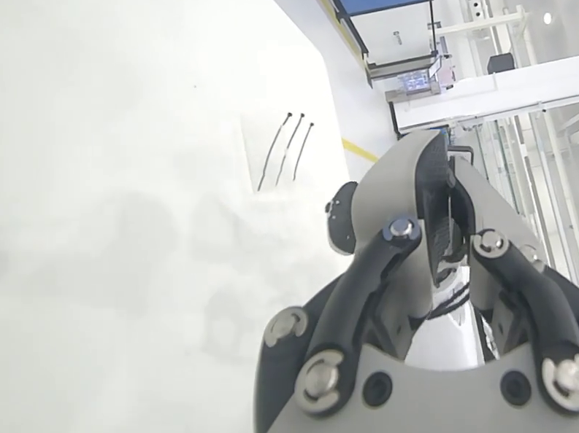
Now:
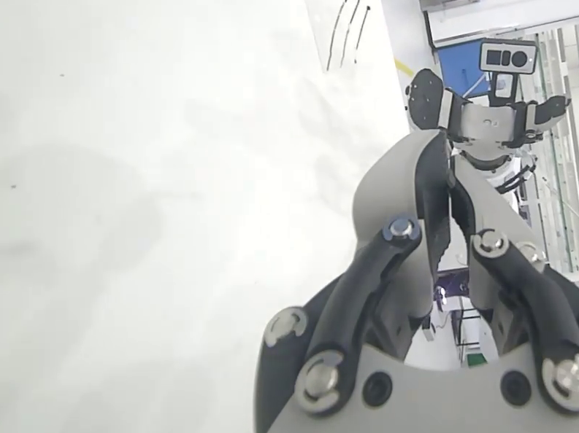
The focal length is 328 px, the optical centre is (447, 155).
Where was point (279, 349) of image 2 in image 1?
on the gripper
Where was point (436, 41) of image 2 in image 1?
[401, 128]
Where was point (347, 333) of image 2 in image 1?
on the gripper
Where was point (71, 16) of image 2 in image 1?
out of view
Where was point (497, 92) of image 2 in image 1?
hidden
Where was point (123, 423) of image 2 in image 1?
out of view
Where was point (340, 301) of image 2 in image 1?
on the gripper
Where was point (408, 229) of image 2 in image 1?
on the gripper
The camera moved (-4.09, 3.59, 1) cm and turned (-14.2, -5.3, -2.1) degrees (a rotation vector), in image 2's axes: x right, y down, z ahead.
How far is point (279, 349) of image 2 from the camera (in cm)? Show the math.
Same point in image 1: it moves with the camera, so can't triangulate
Estimated depth: about 6.7 cm
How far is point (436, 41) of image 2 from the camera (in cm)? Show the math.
Same point in image 1: (401, 128)
Lens distortion: small
Without the rotation = (401, 128) rotated by (14.2, 5.3, 2.1) degrees = (433, 42)
Shift in x = 433 - 436 = -3 px, too small to triangulate
Estimated depth: about 410.8 cm
